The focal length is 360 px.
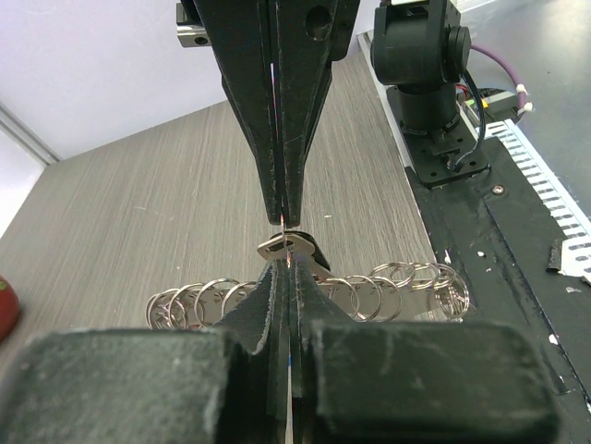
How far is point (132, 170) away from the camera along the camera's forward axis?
640 millimetres

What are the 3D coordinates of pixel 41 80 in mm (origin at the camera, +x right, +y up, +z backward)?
(-491, 277, -690)

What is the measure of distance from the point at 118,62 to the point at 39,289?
0.423 meters

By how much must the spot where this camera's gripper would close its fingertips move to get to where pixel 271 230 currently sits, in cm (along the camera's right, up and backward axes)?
(-2.6, 1.0, -28.0)

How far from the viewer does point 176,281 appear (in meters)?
0.430

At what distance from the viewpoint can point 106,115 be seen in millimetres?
748

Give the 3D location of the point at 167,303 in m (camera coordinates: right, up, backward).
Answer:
(-0.056, -0.035, -0.157)

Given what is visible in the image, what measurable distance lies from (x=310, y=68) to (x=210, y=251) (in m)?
0.354

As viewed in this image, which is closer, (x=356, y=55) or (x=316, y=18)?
(x=316, y=18)

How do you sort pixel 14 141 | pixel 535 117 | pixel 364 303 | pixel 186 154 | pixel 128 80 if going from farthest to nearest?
1. pixel 14 141
2. pixel 128 80
3. pixel 186 154
4. pixel 535 117
5. pixel 364 303

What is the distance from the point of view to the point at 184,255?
0.455m

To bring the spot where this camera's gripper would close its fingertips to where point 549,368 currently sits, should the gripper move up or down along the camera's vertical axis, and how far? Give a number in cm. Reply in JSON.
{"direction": "down", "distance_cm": 8.3}

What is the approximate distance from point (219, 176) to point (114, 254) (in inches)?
7.21

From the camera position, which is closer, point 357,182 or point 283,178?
point 283,178

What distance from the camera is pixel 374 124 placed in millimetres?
486

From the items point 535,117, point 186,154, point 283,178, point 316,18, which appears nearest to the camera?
point 316,18

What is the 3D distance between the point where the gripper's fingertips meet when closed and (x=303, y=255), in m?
0.025

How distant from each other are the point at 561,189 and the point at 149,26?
25.73 inches

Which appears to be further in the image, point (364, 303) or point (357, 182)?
point (357, 182)

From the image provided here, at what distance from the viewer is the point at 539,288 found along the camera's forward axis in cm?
28.4

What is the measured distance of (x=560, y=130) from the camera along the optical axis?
0.373 m

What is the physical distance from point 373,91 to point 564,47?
0.787 ft

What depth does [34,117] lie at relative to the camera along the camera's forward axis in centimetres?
75.1

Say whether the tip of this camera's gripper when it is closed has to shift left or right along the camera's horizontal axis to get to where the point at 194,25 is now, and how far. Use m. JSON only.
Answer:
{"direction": "left", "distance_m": 0.042}

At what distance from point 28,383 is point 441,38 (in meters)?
0.374

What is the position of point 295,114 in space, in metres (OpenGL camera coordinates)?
(0.000, 0.038, -0.126)

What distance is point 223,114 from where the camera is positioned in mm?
655
